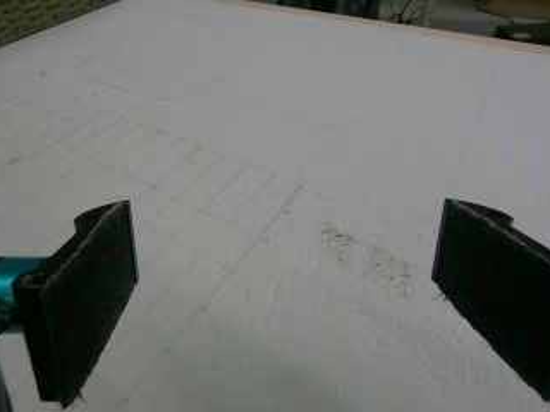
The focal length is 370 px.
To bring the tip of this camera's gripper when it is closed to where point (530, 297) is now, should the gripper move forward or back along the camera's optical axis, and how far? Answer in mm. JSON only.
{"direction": "back", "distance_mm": 39}

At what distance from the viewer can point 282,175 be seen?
232mm

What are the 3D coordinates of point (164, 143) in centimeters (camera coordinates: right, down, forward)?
(-7.8, -4.4, 25.8)

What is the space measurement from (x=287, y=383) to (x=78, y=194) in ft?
0.544

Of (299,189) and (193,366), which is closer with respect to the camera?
(193,366)

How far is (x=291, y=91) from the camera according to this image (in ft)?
1.000

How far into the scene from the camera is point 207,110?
0.287 m

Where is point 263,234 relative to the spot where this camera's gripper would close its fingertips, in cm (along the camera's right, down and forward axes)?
(-0.6, 0.9, 8.6)

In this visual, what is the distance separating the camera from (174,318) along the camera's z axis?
0.538ft

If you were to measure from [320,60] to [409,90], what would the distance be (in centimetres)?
8.7

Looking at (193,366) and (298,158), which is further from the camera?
(298,158)

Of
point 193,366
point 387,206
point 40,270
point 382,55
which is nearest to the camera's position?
point 40,270

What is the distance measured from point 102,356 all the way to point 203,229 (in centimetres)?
7.9

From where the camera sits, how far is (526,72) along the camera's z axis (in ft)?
1.053

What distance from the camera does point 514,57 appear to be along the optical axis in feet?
1.121

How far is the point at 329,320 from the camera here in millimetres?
164

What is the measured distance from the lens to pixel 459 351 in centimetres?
15.5

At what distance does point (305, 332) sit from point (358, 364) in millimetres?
24

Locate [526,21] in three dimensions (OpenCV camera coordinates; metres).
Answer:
(1.289, -0.951, 2.017)

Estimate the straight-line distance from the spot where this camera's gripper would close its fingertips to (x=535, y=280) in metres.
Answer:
0.063

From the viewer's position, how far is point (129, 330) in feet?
0.522

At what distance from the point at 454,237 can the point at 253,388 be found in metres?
0.095

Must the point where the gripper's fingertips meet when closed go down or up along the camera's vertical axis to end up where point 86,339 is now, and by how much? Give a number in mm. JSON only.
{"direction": "down", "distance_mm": 21}

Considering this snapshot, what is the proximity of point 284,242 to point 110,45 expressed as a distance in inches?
12.85

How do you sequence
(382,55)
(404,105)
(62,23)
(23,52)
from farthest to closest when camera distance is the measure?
(62,23) → (23,52) → (382,55) → (404,105)

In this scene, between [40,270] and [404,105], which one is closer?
[40,270]

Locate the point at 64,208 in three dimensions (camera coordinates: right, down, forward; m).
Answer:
(-0.125, 0.002, 0.212)
